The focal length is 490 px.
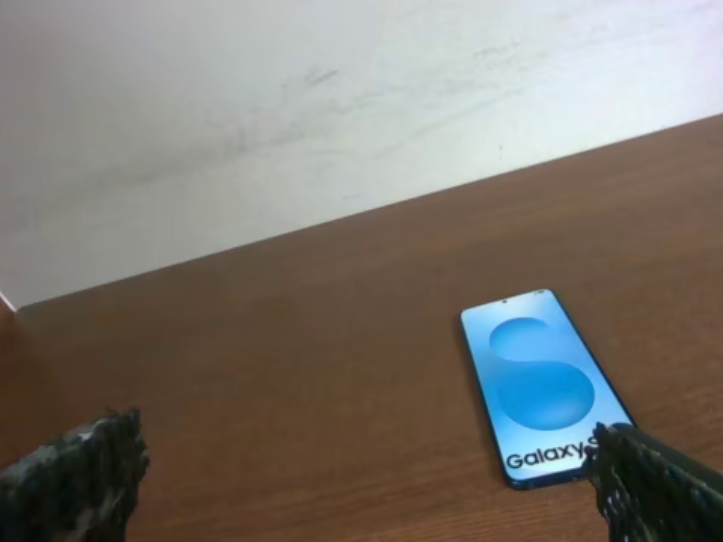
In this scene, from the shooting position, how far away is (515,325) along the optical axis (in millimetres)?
353

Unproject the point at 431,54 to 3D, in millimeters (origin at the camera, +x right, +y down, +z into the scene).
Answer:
(78, -239, 537)

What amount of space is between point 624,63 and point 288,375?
0.497m

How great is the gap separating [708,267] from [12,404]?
0.633m

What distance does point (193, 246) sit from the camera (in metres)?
0.659

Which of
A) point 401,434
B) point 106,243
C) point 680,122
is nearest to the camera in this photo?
point 401,434

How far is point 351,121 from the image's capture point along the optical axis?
0.574 m

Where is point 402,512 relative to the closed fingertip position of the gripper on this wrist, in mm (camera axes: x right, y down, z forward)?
(21, 99, 171)

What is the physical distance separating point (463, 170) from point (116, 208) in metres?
0.442

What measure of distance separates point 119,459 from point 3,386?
55.7cm

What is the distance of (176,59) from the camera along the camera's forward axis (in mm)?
543

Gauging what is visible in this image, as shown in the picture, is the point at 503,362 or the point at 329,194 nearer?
the point at 503,362

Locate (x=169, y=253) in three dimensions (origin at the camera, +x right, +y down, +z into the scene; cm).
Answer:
(-25.7, -2.3, 66.4)

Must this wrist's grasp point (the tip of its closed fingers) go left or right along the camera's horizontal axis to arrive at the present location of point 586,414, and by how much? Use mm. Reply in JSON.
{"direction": "right", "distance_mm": 126}

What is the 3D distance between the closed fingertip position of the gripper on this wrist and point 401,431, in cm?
23.1

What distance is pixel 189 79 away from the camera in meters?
0.552

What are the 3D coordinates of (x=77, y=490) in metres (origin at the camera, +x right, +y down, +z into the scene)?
(-0.045, 0.035, 0.078)

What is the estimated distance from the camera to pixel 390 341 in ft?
1.294

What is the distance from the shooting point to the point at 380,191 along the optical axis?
61.9 centimetres

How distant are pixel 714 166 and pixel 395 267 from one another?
1.091 feet

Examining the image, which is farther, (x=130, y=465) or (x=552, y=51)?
(x=552, y=51)

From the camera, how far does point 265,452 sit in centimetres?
33.5

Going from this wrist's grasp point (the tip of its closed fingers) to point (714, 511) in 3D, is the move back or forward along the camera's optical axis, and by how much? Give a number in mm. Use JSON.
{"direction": "back", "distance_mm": 30}

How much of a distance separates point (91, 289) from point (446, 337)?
53.9 centimetres

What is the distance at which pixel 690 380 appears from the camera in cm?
27.9

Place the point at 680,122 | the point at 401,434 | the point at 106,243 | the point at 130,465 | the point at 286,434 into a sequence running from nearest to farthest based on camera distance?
the point at 130,465, the point at 401,434, the point at 286,434, the point at 680,122, the point at 106,243

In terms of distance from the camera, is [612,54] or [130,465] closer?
[130,465]
